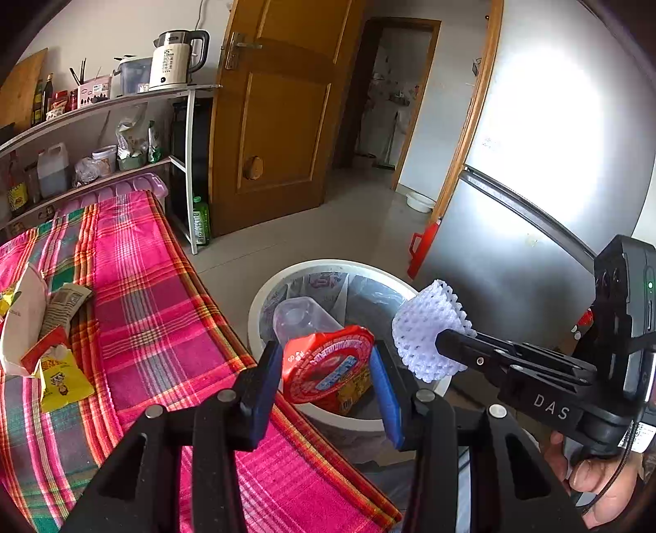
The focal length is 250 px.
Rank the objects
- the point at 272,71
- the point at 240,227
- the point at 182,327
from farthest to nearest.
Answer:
the point at 240,227 → the point at 272,71 → the point at 182,327

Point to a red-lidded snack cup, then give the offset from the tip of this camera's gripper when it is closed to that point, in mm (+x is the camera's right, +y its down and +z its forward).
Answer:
(328, 367), offset (2, 4, -20)

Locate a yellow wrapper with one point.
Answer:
[62,381]

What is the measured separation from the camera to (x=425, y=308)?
0.551 feet

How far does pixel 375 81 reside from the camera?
2.37 m

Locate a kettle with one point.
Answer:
[176,58]

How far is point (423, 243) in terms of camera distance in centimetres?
109.0

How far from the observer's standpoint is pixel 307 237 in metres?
1.34

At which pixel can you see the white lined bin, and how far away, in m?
(263,295), 0.281 m

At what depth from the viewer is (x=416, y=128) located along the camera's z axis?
6.436ft

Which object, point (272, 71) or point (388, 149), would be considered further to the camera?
point (388, 149)

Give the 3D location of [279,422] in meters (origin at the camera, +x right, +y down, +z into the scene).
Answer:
(-0.029, 0.089, 0.141)

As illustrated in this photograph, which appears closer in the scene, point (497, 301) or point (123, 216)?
point (123, 216)

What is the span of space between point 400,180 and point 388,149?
1.31 metres

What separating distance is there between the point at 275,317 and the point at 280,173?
44.54 inches

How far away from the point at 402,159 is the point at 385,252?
140.1 cm

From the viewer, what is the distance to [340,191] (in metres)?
2.00

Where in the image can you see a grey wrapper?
(66, 304)

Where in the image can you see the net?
[427,328]

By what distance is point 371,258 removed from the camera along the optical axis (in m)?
1.31

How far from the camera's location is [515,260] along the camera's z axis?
478 millimetres

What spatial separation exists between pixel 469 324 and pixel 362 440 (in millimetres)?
133

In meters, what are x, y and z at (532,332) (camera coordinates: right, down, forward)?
(0.540, 0.130, 0.478)
